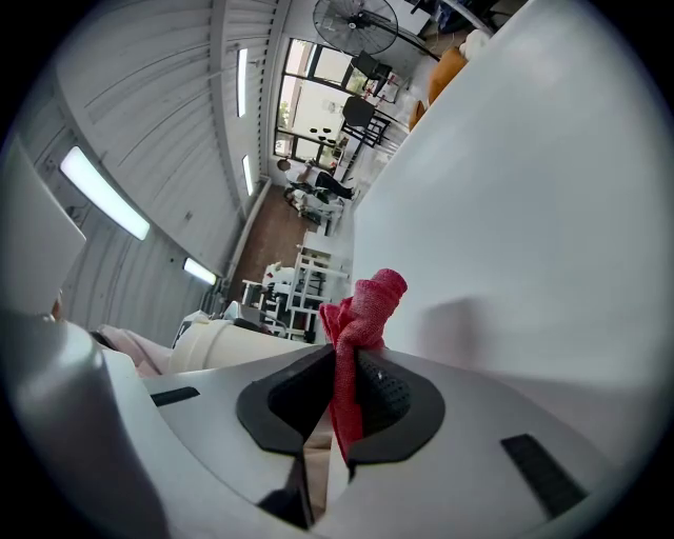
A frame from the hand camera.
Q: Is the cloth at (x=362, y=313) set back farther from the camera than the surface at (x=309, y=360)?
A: yes
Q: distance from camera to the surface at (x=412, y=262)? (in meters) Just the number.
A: 0.173
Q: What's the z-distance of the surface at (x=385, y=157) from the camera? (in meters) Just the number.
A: 2.192
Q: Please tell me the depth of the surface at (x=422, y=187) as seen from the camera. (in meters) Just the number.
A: 0.174
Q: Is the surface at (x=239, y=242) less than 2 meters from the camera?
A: no
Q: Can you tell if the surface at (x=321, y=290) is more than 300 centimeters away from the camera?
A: yes
